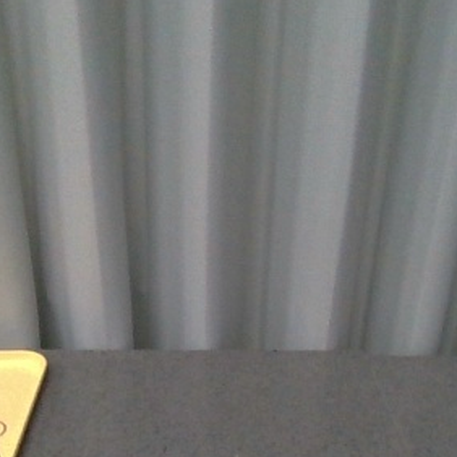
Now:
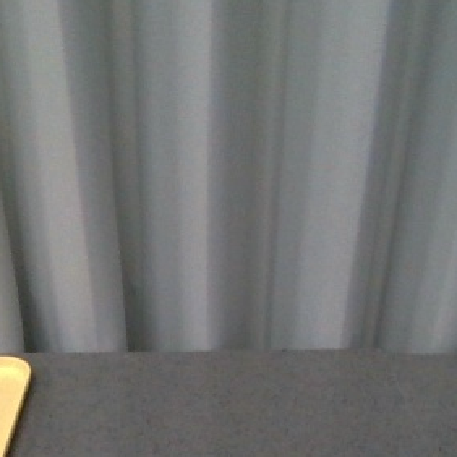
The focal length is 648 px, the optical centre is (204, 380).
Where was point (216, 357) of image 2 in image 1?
[213, 355]
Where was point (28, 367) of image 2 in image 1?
[43, 359]
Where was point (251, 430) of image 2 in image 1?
[243, 416]
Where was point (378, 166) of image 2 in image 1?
[359, 184]
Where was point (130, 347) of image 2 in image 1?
[136, 345]
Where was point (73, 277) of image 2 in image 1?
[86, 280]
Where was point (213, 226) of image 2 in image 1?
[212, 236]
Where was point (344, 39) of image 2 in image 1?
[328, 74]
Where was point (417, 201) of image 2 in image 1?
[396, 217]
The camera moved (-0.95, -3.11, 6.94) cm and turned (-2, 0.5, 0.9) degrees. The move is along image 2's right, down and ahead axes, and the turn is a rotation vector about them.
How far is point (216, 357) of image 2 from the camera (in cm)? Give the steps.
Same point in image 1: (213, 355)
Lens distortion: small
Without the rotation = (213, 355) rotated by (2, -0.5, -0.9) degrees = (207, 332)
Disparity in y = 332 − 357 = -25 px
Pixels from centre = 332 − 380 = -48 px
Depth = (focal length × move down − pixels from centre × move ahead) / disparity = (648 × (-3.11) − (-48) × 6.94) / (-25) = (-2015.28 − (-333.12)) / (-25) = -1682.16 / (-25) = 67.3 cm
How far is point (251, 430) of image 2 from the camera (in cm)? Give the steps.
Same point in image 1: (243, 416)
Lens distortion: small
Without the rotation = (243, 416) rotated by (2, -0.5, -0.9) degrees = (238, 393)
Disparity in y = 393 − 430 = -37 px
Pixels from centre = 393 − 380 = 13 px
Depth = (focal length × move down − pixels from centre × move ahead) / disparity = (648 × (-3.11) − 13 × 6.94) / (-37) = (-2015.28 − 90.22) / (-37) = -2105.5 / (-37) = 56.9 cm
